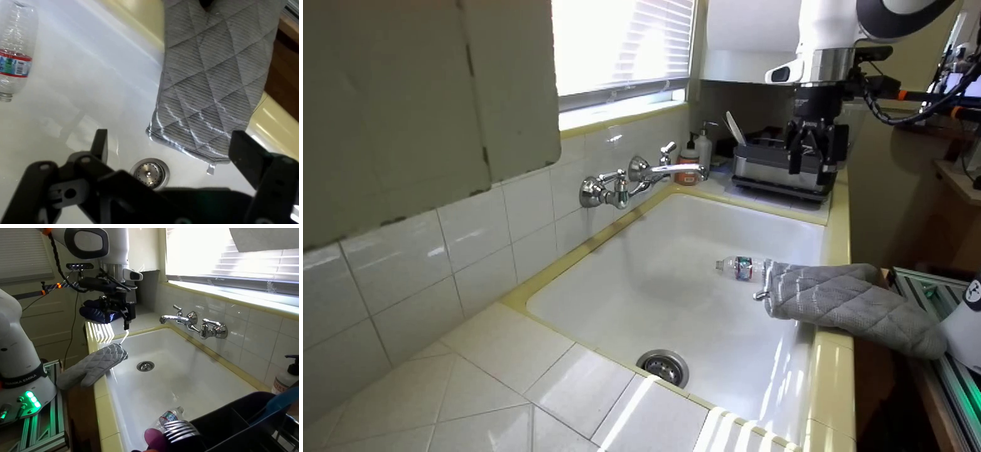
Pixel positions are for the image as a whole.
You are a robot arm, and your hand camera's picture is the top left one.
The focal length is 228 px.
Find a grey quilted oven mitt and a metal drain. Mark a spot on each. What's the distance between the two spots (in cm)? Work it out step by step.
Grey quilted oven mitt: at (209, 68), depth: about 31.4 cm
Metal drain: at (149, 174), depth: about 61.5 cm
Offset across the image: about 23.2 cm
Depth offset = 61.5 - 31.4 = 30.1 cm
Total distance = sqrt(offset across the image^2 + depth offset^2) = sqrt(23.2^2 + 30.1^2) = 38.0 cm
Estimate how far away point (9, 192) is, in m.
0.572
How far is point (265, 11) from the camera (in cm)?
31.6
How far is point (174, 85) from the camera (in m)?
0.315
